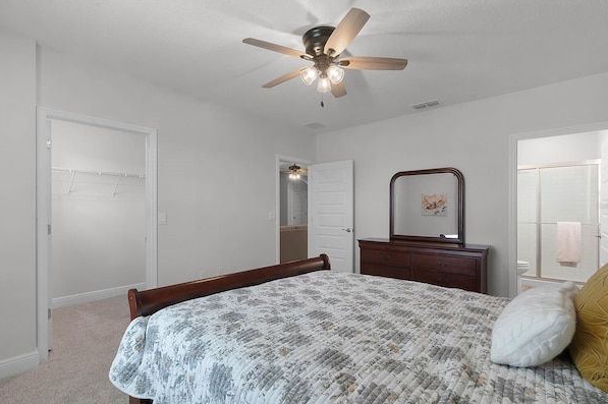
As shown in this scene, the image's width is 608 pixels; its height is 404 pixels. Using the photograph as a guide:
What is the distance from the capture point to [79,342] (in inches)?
111

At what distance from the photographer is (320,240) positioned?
5.04m

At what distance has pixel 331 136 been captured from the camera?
512cm

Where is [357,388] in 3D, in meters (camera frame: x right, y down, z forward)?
(0.17, 0.58, 0.93)

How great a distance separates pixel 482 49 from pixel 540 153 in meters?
3.61

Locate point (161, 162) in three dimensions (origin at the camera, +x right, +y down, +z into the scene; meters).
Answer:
(-1.55, -0.43, 3.29)

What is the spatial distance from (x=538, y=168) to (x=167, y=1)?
5812mm

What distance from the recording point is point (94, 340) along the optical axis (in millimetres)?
2866

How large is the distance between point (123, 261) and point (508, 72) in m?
5.34

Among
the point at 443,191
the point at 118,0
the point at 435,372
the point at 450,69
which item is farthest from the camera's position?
the point at 443,191

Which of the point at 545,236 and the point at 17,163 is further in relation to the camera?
the point at 545,236

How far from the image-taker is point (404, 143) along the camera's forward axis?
4.29 meters

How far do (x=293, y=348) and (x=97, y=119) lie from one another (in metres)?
2.86

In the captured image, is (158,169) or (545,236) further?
(545,236)

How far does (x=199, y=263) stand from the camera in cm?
358

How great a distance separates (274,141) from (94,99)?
2.30m

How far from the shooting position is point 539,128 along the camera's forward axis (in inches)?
129

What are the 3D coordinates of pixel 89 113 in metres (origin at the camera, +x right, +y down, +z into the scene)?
(-1.97, -0.81, 2.79)

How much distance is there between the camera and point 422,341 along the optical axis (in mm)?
1256

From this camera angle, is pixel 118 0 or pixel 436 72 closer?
pixel 118 0

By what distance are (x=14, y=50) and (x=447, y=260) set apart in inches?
174

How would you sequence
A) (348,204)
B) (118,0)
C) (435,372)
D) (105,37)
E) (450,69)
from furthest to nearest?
(348,204) → (450,69) → (105,37) → (118,0) → (435,372)

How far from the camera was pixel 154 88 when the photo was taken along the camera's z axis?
3.26 meters
